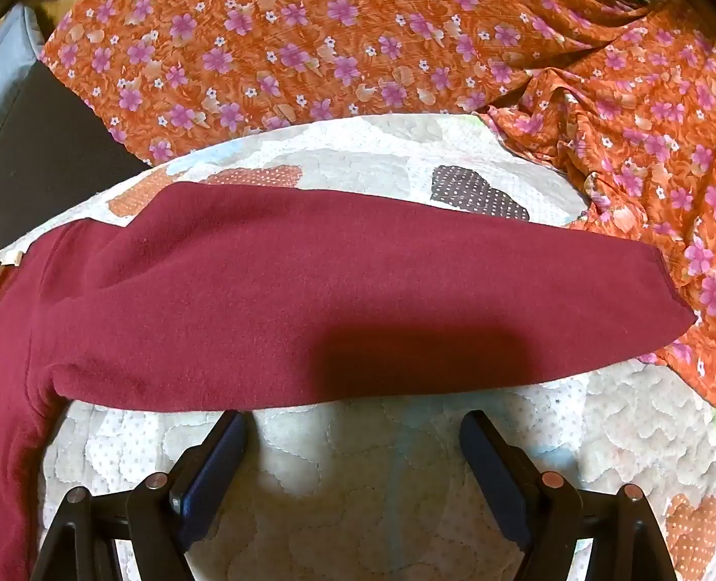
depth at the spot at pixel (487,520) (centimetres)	8
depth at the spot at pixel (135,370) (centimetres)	11
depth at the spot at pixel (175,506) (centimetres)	5
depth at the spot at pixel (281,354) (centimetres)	12
